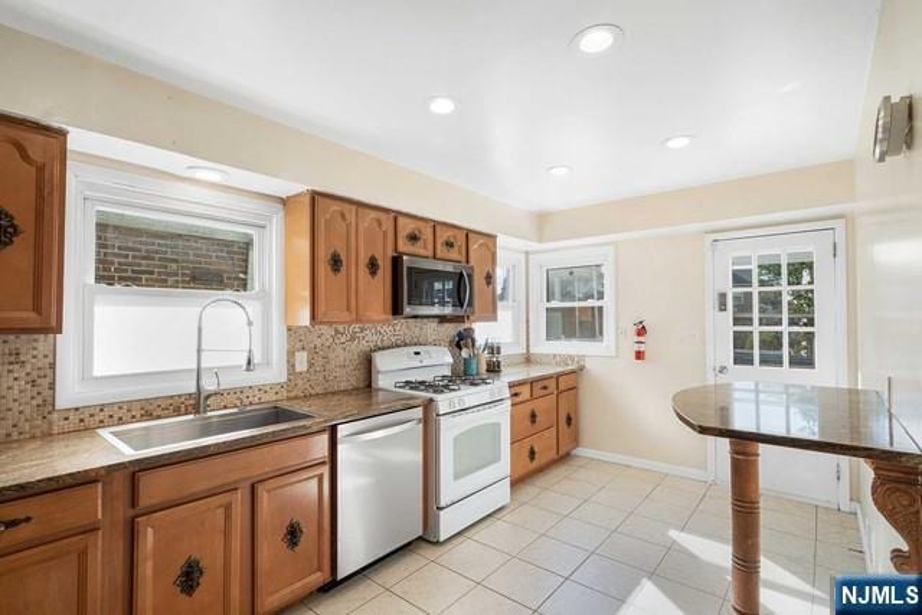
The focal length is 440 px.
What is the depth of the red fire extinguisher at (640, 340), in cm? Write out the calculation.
Endpoints: (640, 320), (639, 361)
Physical size ≈ 37.7 cm
Size in pixels = √((640 - 639)² + (361 - 320)²) = 41 px
Distance = focal length · physical size / size in pixels = 440 · 37.7 / 41 = 404.6 cm
